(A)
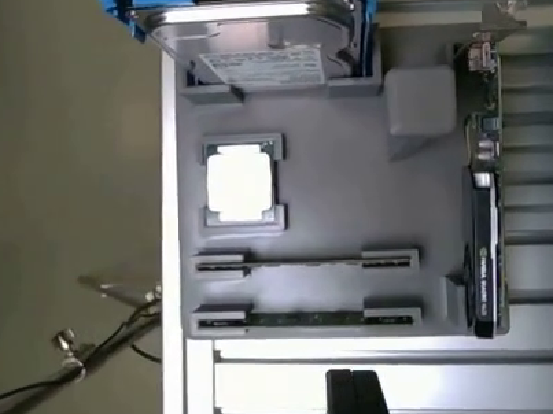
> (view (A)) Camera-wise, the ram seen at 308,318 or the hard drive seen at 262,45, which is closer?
It looks like the hard drive is nearer.
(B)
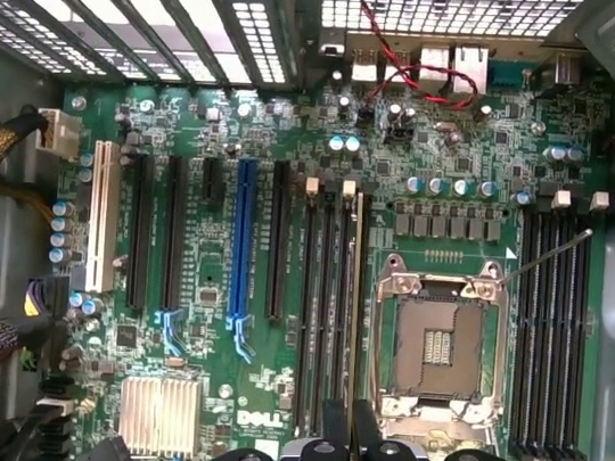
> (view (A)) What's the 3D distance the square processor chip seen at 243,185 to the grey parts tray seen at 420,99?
Straight line: 16.2 centimetres.
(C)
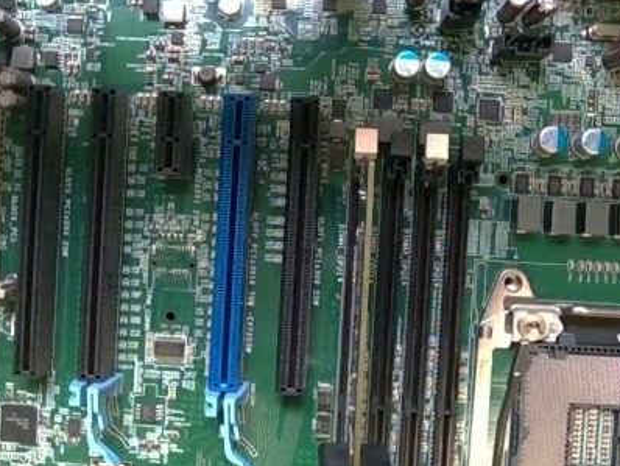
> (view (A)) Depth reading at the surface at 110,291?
Roughly 129.7 centimetres from the viewpoint.
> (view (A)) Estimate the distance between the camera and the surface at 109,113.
It's roughly 130.6 centimetres from the lens.
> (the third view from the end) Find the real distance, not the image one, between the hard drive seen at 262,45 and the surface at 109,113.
Just about 112.7 centimetres.
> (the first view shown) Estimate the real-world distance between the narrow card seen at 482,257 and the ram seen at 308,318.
The distance is about 12.5 centimetres.
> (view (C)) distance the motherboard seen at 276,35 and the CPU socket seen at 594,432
~16.1 centimetres
